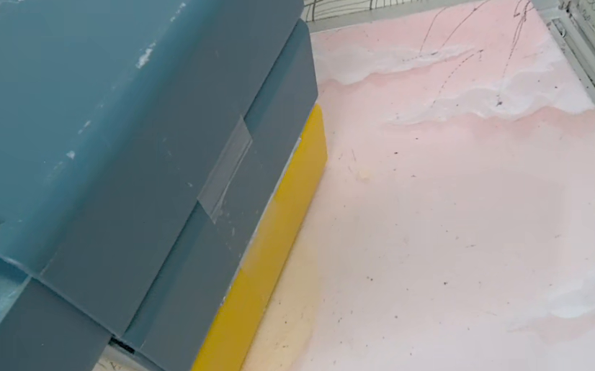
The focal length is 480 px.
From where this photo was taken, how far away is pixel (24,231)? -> 15.7 cm or so.
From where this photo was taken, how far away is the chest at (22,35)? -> 21.4 cm or so.
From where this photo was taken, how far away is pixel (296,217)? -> 37.7 cm or so.
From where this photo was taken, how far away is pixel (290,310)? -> 36.9 cm or so.
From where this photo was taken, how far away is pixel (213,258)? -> 26.6 cm or so.
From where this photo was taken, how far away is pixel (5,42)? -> 21.4 cm or so.
